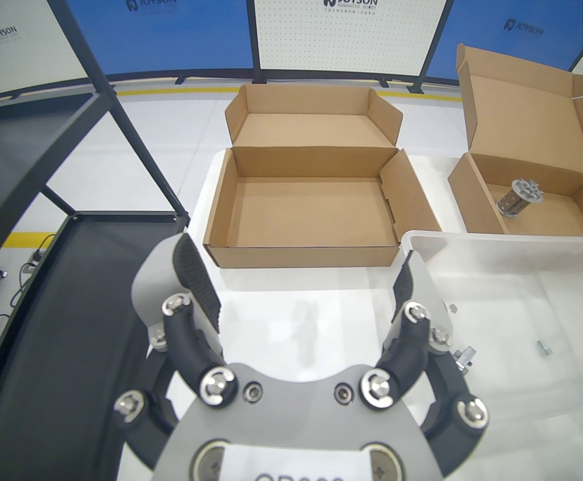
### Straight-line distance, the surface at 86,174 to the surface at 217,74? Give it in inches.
About 48.4 in.

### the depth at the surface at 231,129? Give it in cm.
About 39.1 cm.

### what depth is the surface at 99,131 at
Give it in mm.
About 1418 mm.

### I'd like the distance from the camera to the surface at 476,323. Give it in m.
About 0.295 m.

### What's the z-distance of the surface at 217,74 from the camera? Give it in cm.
About 169.4 cm.

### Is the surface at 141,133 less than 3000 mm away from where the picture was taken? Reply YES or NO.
YES.

